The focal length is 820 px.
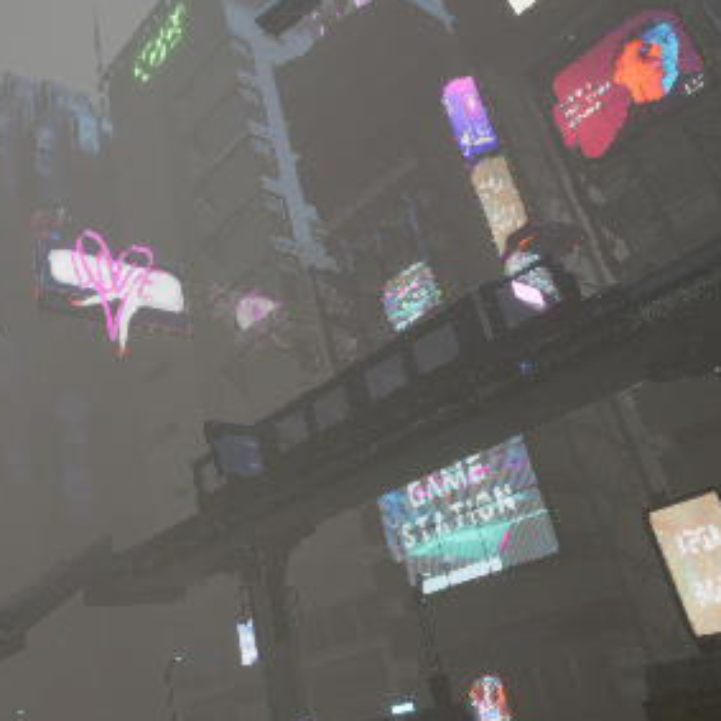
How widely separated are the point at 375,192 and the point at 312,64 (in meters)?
11.6

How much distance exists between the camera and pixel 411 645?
43.8m

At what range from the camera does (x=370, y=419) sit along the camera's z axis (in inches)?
1334

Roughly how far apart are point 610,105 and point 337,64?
22.6 meters

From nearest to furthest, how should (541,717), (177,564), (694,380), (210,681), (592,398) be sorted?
1. (592,398)
2. (694,380)
3. (541,717)
4. (177,564)
5. (210,681)

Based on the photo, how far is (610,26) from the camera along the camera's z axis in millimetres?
40004

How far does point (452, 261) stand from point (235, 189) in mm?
29204

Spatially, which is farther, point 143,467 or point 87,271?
point 143,467

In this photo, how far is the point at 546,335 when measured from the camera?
2894 cm

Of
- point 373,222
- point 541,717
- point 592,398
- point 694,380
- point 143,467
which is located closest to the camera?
point 592,398

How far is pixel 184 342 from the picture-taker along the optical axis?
7027 centimetres

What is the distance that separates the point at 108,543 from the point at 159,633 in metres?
32.9

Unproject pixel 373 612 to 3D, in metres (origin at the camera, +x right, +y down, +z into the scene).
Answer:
(0.36, 15.23, 51.94)

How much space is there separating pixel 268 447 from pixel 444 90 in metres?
23.0

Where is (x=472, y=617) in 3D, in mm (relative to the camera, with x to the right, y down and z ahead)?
(5047, 12213, 41559)

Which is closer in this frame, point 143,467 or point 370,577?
point 370,577

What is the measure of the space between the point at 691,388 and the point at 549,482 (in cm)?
852

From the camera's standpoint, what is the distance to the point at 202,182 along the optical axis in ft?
237

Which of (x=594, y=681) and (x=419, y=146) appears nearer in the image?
(x=594, y=681)

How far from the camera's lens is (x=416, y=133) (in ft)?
164

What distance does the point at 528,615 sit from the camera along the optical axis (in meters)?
40.7

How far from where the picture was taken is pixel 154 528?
74953 mm

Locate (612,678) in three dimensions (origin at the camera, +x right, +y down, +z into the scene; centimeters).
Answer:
(1006, 1296, 3658)
